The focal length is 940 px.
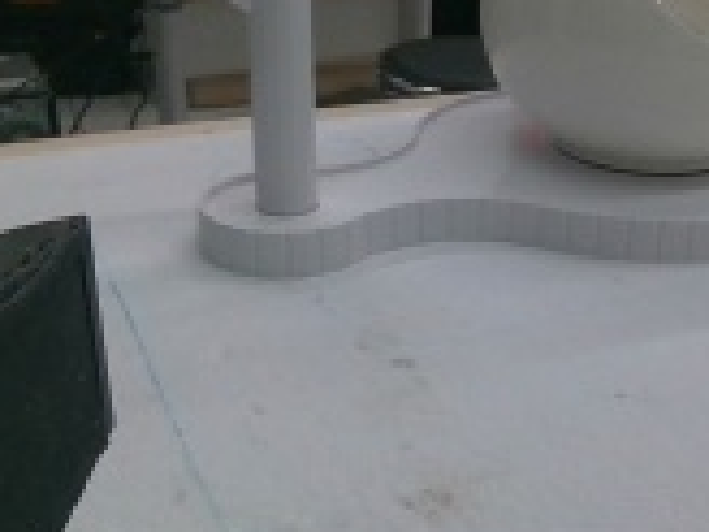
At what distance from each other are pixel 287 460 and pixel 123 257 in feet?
0.41

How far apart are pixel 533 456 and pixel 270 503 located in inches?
2.38

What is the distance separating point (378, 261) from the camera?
0.31 metres

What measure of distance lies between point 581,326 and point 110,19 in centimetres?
233.8

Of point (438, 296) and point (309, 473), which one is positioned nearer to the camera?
point (309, 473)

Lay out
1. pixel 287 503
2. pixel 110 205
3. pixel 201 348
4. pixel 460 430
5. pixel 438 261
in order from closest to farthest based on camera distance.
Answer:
1. pixel 287 503
2. pixel 460 430
3. pixel 201 348
4. pixel 438 261
5. pixel 110 205

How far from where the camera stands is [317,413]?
9.28 inches

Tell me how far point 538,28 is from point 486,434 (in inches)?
6.19

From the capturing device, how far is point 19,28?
244.2 centimetres

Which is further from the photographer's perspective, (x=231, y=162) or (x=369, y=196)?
(x=231, y=162)

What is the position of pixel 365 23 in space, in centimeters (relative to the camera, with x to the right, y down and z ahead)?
(2.6, -52.9, 203.1)

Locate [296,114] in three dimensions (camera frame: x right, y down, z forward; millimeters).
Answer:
(-18, -48, 298)

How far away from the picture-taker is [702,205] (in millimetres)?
316

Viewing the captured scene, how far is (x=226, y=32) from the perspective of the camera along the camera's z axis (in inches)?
70.11

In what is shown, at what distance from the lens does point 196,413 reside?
237 mm

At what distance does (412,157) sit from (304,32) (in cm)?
8.7

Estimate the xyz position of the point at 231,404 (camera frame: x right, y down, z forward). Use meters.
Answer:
(-0.030, 0.034, 0.241)

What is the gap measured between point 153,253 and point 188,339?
6.0cm

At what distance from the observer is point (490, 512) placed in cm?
20.1

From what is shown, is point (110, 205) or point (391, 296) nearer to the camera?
point (391, 296)

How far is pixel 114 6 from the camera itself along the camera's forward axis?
2397 mm

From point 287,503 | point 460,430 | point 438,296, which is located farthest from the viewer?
point 438,296

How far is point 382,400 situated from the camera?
0.787 ft
